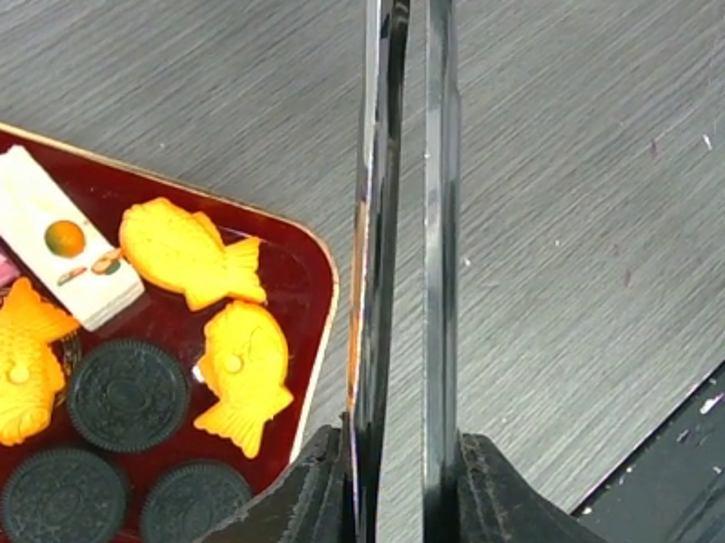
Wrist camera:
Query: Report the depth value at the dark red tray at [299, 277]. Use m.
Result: 0.311 meters
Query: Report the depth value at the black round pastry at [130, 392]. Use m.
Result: 0.282 meters
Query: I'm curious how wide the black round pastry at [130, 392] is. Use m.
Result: 0.046 meters
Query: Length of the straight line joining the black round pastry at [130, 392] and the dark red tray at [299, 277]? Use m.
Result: 0.084 meters
